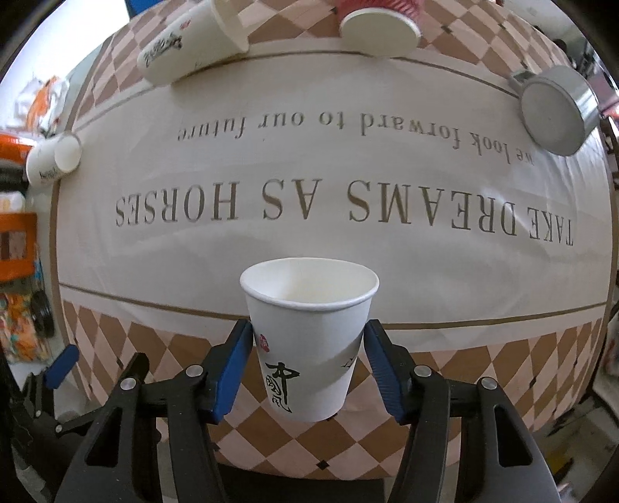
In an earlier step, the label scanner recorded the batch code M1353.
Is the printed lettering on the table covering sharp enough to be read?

Yes, the printed lettering is legible, although it appears upside down.

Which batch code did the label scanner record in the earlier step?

The label scanner recorded the batch code M1353.

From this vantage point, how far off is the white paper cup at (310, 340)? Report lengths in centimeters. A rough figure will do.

About 9 cm.

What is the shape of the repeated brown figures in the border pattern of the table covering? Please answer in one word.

Diamond

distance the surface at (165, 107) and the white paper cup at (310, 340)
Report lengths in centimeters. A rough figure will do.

About 24 cm.

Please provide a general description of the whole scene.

A black gripper with blue pads holds a white paper cup over a table covered with a printed cloth or mat. Several other cups, including a grey metallic one with a handle, stand or lie near the edges of the table. Assorted items are visible around the table, particularly on the left.

